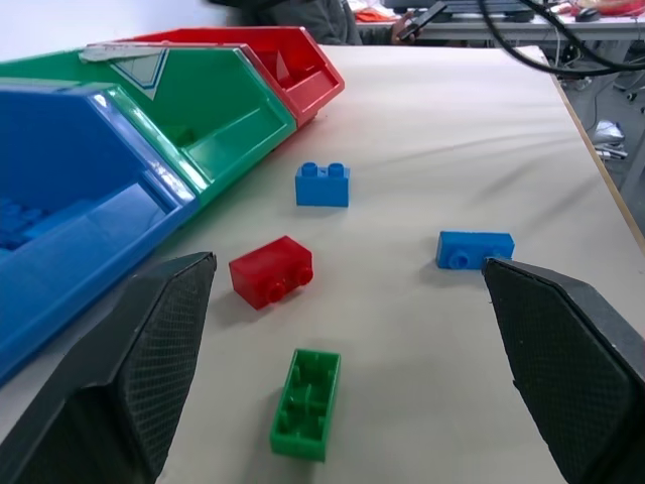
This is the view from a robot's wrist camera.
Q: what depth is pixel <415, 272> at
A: 7.6 inches
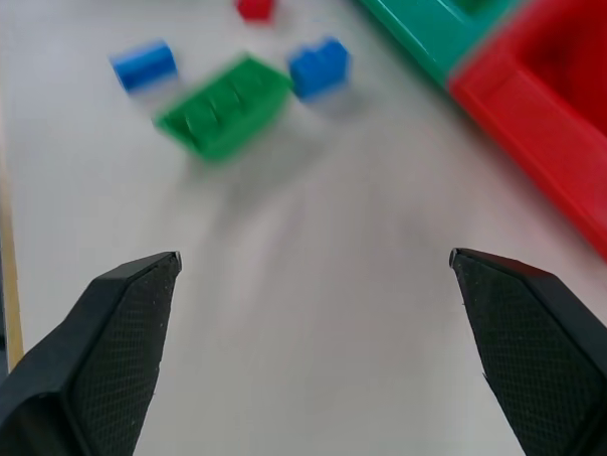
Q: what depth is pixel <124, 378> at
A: 2.7 inches
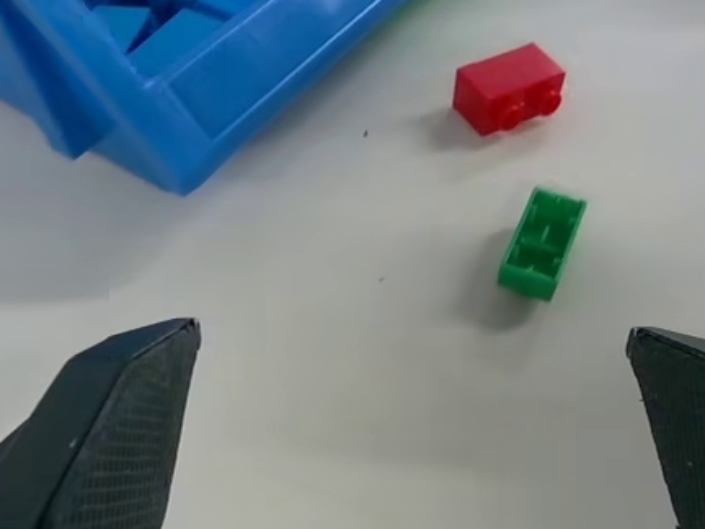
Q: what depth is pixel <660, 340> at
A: 3.6 inches
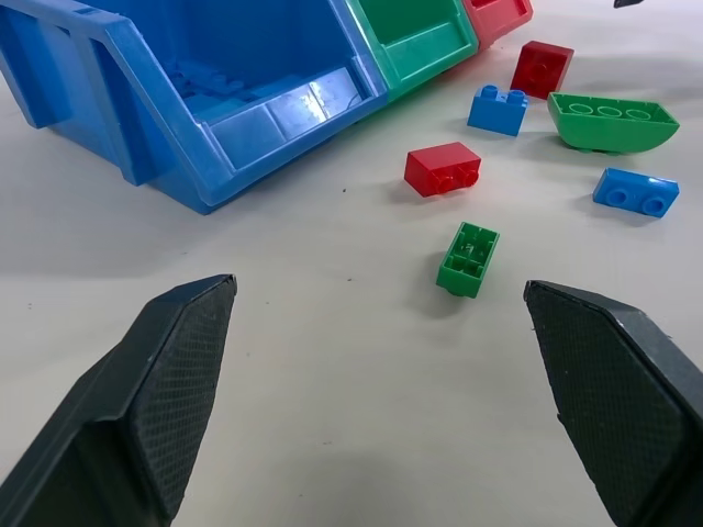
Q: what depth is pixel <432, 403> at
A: 5.2 inches
